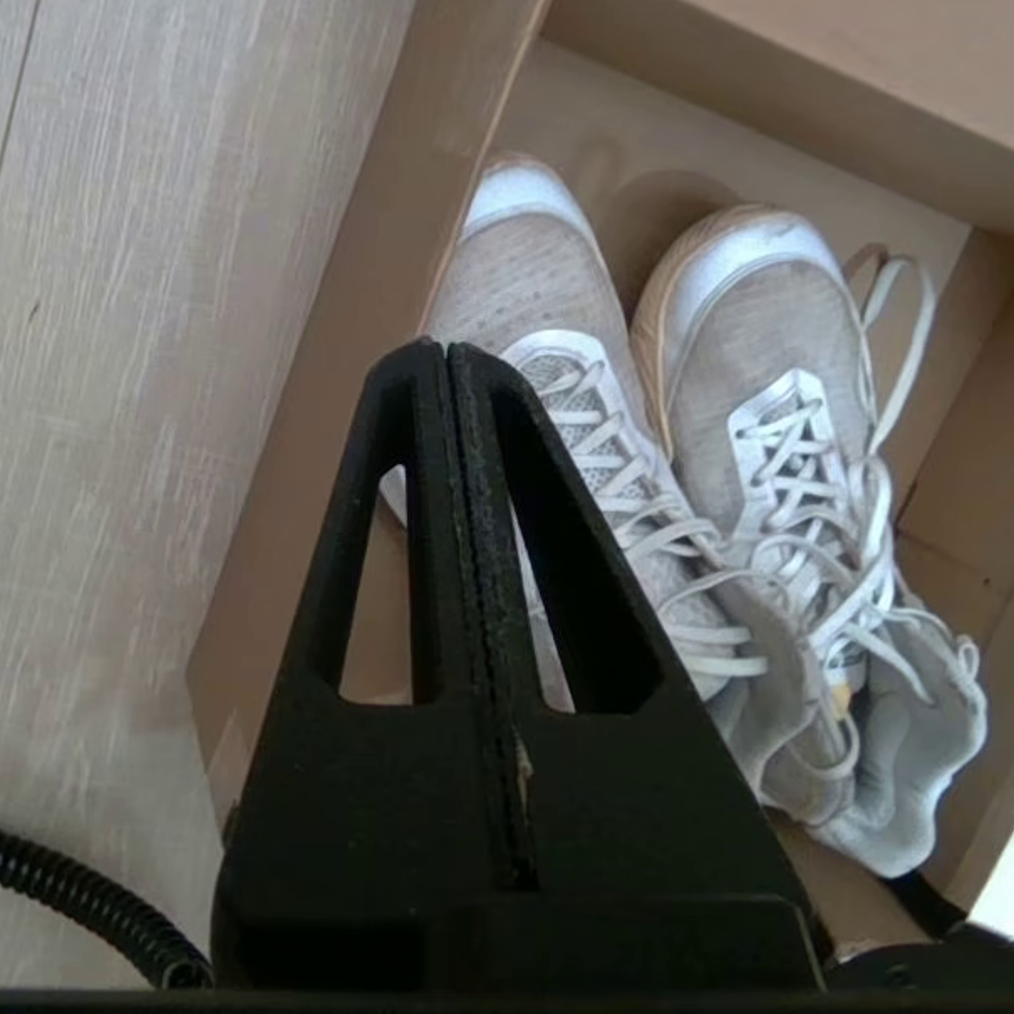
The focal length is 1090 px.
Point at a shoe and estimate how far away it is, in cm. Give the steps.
Position in the image: (852, 733)
Endpoints: (770, 207), (850, 854)
Span in the image = √((850 − 770)² + (854 − 207)²) = 652 px
True span ≈ 25.7 cm
Distance = focal length × true span / span in the image = 1090 × 25.7 / 652 = 43.0 cm
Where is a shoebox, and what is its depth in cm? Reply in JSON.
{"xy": [1008, 37], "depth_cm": 34.1}
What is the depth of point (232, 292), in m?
0.43
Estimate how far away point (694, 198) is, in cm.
44.2
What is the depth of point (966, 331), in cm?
48.5
